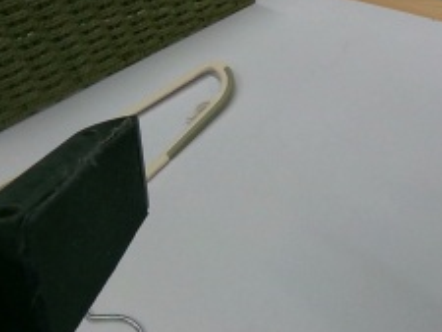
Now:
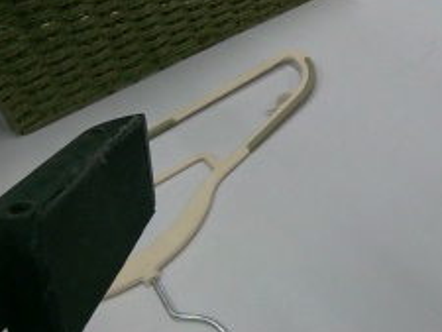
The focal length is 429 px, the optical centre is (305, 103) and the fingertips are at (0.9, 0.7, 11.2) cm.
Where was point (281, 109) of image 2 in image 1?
[200, 116]
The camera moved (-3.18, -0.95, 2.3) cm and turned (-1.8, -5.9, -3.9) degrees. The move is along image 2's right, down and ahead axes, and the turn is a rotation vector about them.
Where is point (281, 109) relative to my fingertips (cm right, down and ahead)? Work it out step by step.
In image 1: (200, 116)
Lens distortion: small
Without the rotation = (200, 116) rotated by (1.8, 5.9, 3.9) degrees = (246, 97)
Parallax in x = 246 - 281 = -35 px
Pixels from centre = 246 - 305 = -59 px
Depth = (focal length * move right - pixels from centre * move ahead) / parallax = (429 * (-3.18) - (-59) * 2.3) / (-35) = (-1364.22 - (-135.7)) / (-35) = -1228.52 / (-35) = 35.1 cm
Right of the camera = (x - centre x) * depth / focal length = (281 - 305) * 35.1 / 429 = -2.0 cm
Down from the camera = (y - centre y) * depth / focal length = (109 - 103) * 35.1 / 429 = 0.5 cm
From the fingertips = (right, down, depth) - fingertips = (-2.0, 0.5, 35.1) - (0.9, 0.7, 11.2) = (-2.9, -0.2, 23.9) cm
Between the fingers? no
